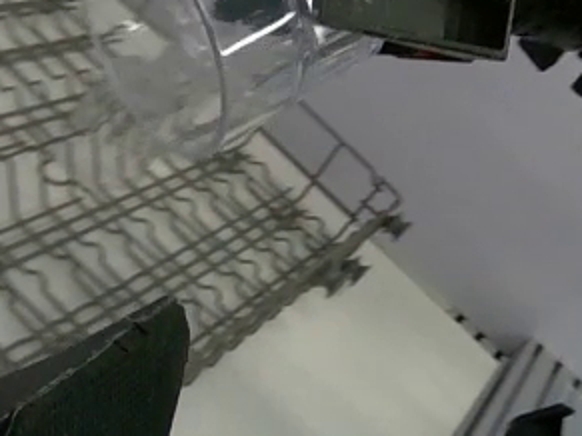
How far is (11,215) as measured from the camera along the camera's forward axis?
64.7cm

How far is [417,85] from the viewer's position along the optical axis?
33.45 inches

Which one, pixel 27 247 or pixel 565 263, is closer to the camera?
pixel 27 247

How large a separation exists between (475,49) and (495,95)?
527 millimetres

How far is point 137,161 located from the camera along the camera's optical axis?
2.451 ft

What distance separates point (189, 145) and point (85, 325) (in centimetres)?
36.4

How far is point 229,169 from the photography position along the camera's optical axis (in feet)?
2.670

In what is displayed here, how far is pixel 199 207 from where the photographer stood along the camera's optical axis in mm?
758

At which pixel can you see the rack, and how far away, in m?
(29,191), 0.672 m

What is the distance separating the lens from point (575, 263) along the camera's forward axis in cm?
82.4

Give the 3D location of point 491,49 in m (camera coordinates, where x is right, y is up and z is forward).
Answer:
(0.079, 0.067, 0.304)

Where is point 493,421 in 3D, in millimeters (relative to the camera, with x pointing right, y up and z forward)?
(198, -200, 751)

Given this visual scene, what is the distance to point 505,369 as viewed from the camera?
2.709 feet

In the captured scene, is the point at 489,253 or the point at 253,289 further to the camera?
the point at 489,253

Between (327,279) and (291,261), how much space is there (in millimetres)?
40

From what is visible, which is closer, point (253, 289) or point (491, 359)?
point (253, 289)

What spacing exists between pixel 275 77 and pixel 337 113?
654mm

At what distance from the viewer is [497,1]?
0.989 ft
